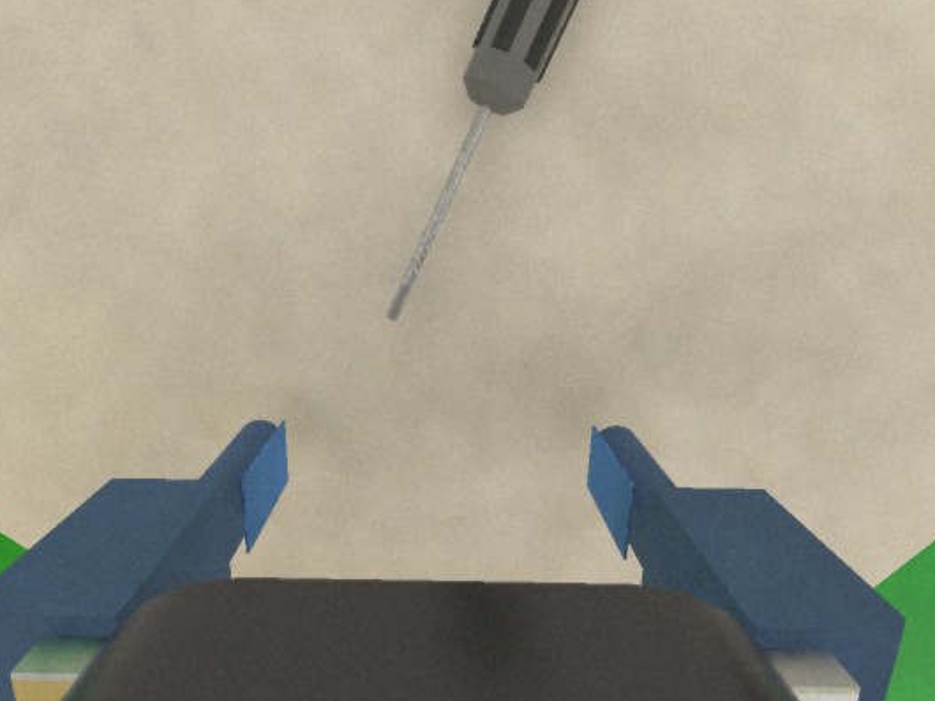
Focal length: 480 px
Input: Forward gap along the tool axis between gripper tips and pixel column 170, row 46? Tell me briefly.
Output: Around 1.2 centimeters forward.
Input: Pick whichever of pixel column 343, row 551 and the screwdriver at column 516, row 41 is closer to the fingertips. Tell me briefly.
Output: Pixel column 343, row 551 is the closer one.
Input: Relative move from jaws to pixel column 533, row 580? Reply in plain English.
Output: 3.1 centimeters to the right, 5.5 centimeters down and 1.6 centimeters forward in the gripper frame.
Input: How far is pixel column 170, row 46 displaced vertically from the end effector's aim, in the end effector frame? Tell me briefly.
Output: Roughly 10.4 centimeters up.
